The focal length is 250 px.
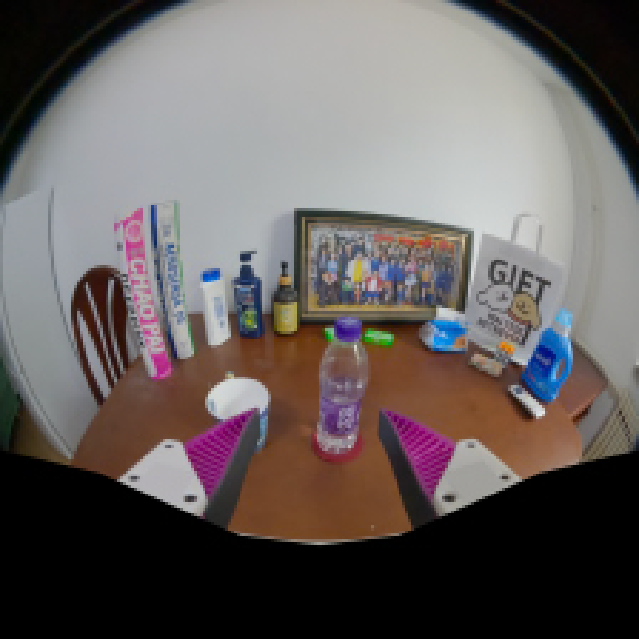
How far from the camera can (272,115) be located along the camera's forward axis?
0.668 metres

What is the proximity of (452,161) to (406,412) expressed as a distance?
0.984 m

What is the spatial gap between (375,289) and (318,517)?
0.777m

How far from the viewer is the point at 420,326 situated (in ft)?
3.157

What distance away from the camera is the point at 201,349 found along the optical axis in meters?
0.746

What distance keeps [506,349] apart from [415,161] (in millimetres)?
786

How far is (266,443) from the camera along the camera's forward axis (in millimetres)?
459

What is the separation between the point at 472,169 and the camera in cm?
79.5

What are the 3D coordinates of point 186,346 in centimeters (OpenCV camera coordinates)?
(-40.6, 8.6, 67.5)

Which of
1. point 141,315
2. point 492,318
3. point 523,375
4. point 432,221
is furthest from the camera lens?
point 432,221

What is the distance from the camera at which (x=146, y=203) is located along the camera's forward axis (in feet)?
2.458

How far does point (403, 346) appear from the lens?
0.825 meters

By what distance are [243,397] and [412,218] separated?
82.5cm

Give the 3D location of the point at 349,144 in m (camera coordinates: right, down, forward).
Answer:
(0.104, -0.640, 0.748)

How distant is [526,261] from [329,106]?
898mm

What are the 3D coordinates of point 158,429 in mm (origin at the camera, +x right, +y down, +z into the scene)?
(-377, 258, 440)

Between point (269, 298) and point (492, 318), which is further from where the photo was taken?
point (269, 298)

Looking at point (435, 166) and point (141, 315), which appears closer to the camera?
point (141, 315)

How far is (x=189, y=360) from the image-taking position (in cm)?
68.5

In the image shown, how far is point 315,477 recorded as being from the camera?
394mm

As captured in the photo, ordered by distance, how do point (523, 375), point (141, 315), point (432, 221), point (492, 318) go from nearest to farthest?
point (141, 315)
point (523, 375)
point (492, 318)
point (432, 221)

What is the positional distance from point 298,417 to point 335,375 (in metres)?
0.248
